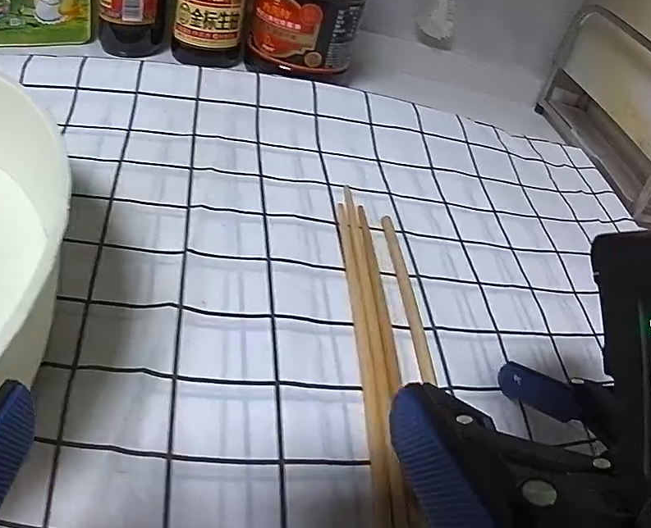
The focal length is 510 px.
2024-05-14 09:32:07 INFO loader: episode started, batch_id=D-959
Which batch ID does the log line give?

D-959

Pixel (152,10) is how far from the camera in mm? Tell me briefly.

Estimated at 385 millimeters.

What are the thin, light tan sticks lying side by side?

They look like wooden chopsticks.

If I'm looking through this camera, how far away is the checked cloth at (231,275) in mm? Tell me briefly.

266 millimeters, roughly.

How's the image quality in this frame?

It's evenly bright and usable, but a bit soft with little fine detail.

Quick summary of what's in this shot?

A gripper with dark blue pads is over a white surface with a black grid pattern, with thin wooden sticks in front of it, part of a pale round container at left, and dark labelled bottles or jars at the back.

